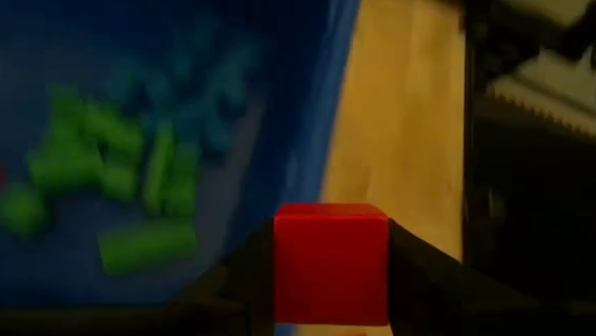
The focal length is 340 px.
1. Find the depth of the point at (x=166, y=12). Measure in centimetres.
44.1
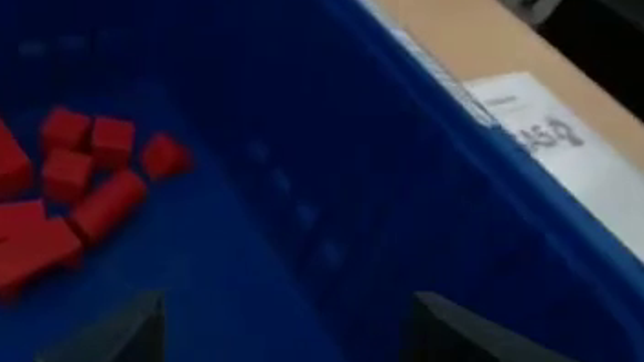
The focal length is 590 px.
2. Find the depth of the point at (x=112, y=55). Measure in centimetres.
47.8
